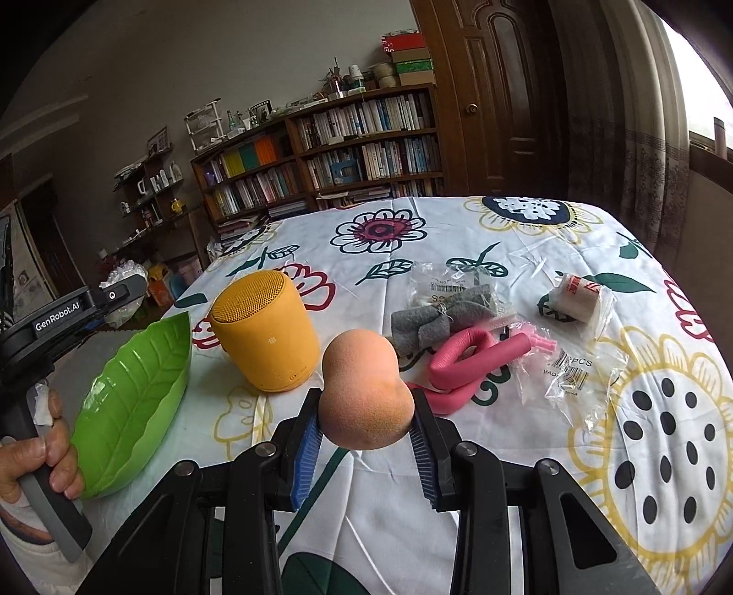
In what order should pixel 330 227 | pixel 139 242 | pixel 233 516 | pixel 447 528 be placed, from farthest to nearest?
pixel 139 242 → pixel 330 227 → pixel 447 528 → pixel 233 516

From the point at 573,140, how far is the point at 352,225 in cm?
151.8

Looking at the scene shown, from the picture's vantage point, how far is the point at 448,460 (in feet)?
0.232

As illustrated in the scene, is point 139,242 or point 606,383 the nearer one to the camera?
point 606,383

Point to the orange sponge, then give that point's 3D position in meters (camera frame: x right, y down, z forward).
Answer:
(362,394), at (-0.002, 0.025, 0.097)

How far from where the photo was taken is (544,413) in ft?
0.521

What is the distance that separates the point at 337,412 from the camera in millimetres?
96

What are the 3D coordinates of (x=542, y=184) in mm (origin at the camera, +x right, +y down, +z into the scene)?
(1083, -860, 1360)

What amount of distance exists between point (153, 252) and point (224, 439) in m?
3.051

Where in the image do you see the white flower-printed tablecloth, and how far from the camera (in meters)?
[527,238], 0.322 meters

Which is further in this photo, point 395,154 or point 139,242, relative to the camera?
point 139,242

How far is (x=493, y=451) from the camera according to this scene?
0.151 metres

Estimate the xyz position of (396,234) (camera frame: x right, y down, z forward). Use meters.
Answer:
(0.040, -0.128, 0.394)

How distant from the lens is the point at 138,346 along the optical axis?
0.272 meters

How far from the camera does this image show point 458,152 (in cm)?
136.5

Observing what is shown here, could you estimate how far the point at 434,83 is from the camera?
40.94 inches

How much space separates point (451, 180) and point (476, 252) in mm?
1361

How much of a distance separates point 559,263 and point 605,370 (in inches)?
6.18

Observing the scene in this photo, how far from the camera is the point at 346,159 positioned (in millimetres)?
1414
